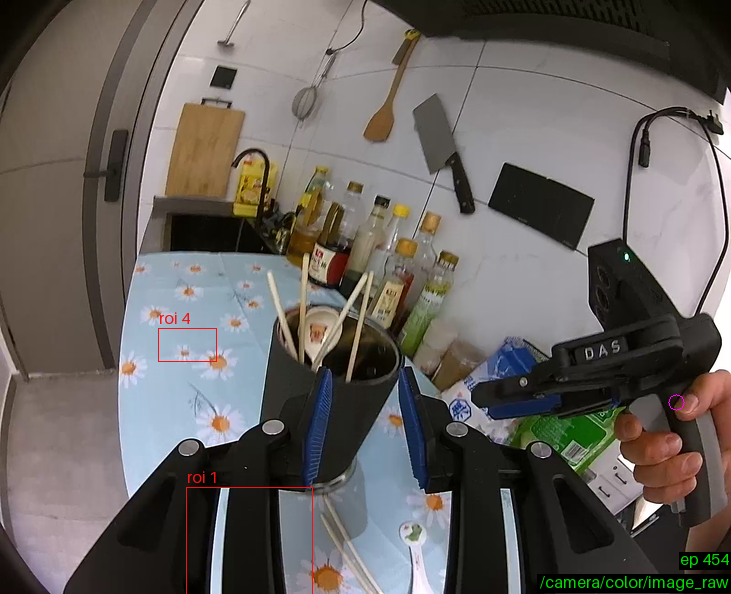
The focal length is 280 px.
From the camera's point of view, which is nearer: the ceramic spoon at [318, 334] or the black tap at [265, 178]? The ceramic spoon
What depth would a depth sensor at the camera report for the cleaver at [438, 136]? ~49 centimeters
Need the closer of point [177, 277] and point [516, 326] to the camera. Point [516, 326]
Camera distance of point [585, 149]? ~29 centimeters
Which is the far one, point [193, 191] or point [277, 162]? Point [277, 162]
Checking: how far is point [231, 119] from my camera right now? ~80 centimeters
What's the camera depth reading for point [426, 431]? ~8 centimeters
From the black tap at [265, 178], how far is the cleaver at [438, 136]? ~68 centimeters
